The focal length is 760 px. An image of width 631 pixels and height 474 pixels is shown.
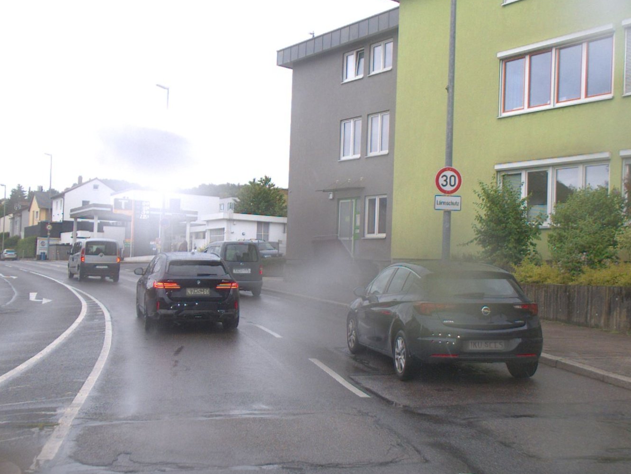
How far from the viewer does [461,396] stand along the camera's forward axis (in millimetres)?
8615

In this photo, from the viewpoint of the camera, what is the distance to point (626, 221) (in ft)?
60.6

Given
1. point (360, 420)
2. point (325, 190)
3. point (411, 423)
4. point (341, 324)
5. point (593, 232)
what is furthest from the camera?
point (325, 190)

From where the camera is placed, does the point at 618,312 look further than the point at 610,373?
Yes

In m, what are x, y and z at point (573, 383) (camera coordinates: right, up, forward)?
(3.08, -1.67, 9.23)

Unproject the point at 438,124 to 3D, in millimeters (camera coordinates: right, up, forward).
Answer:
(4019, 3475, 25218)

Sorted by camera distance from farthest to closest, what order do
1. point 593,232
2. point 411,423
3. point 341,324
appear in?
point 593,232 > point 341,324 > point 411,423

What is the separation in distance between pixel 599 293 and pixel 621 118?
633 centimetres

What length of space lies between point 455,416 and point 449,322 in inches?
39.9

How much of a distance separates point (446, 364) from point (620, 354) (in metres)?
3.92

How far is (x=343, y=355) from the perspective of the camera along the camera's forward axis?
38.6 ft

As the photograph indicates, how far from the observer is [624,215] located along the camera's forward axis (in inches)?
740

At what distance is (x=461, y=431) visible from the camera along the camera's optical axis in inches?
344

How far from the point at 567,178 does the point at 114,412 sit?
20814 mm

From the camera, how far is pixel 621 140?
2012 cm

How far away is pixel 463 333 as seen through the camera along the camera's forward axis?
8843 millimetres

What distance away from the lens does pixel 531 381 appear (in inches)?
354

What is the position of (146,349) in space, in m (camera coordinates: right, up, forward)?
(-3.13, -1.98, 13.99)

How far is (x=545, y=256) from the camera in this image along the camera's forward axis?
855 inches

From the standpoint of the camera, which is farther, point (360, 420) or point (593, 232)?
point (593, 232)

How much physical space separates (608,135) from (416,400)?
14.1 meters

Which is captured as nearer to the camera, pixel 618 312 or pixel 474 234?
pixel 618 312

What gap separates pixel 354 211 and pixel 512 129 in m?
10.7
